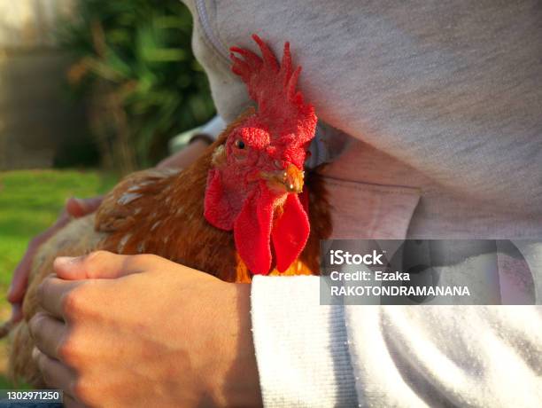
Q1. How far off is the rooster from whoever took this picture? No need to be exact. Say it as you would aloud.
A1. Sixty-eight centimetres

